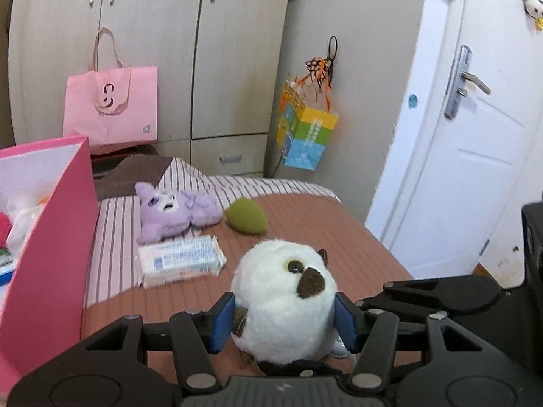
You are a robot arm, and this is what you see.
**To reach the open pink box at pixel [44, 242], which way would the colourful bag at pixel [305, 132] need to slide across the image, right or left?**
left

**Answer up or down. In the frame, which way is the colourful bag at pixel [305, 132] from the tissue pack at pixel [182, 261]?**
up

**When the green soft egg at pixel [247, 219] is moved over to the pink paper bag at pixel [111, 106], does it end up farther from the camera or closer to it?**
farther

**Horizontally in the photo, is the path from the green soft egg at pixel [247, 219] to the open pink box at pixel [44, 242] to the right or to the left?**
left

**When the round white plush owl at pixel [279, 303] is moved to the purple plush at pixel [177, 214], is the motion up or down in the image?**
up

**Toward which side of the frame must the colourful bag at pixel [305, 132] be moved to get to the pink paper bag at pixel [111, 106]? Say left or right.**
left

